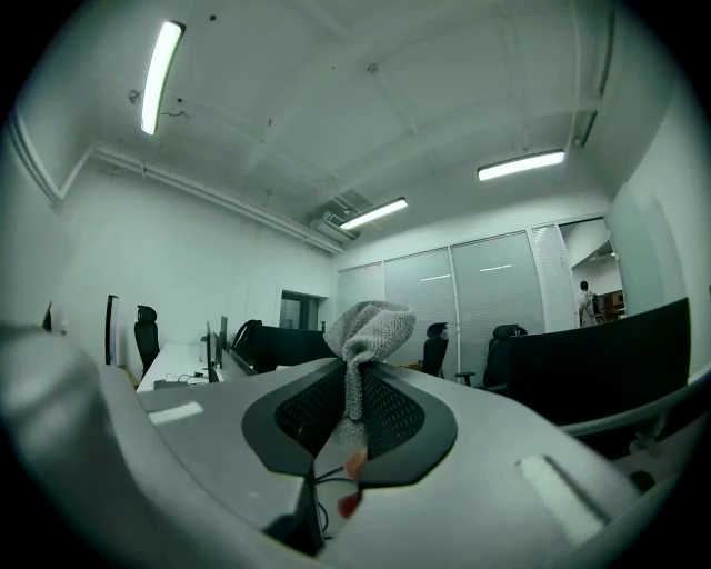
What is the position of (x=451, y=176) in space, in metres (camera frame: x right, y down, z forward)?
(1.679, -1.790, 2.455)

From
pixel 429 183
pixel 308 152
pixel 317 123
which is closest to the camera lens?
pixel 317 123

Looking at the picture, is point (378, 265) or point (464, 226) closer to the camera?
point (464, 226)

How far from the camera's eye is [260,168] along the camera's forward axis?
220.3 centimetres

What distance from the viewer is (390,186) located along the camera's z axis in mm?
2888

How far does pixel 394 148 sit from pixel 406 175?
0.66 metres

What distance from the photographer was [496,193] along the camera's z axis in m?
1.98

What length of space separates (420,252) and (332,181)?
1.94 metres

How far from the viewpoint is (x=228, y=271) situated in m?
2.23

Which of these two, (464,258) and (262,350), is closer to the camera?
(262,350)

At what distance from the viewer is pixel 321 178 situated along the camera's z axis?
102.92 inches

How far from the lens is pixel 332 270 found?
154.20 inches

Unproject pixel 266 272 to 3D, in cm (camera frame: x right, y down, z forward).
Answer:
(-157.3, -8.6, 272.2)

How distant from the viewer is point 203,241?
1969 millimetres

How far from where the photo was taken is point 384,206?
226.0cm

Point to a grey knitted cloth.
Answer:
(367, 330)

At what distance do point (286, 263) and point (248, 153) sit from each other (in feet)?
6.45

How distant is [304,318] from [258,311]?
1230mm
